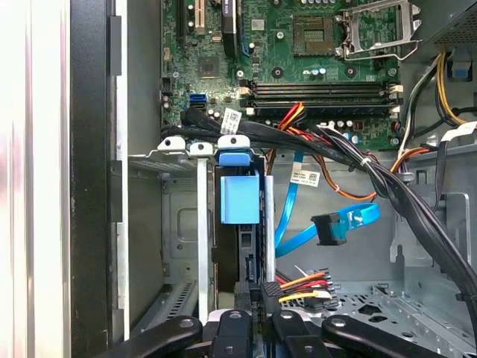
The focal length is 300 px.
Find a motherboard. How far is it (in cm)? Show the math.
Location: (252, 57)
Edge pixels: (162, 74), (399, 74)
Span in the image = 399 − 162 = 237 px
True span ≈ 24.6 cm
Distance from the camera = focal length × true span ÷ span in the image = 300 × 24.6 ÷ 237 = 31.1 cm
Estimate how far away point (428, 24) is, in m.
0.266
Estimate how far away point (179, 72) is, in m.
0.307
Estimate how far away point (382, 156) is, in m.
0.308
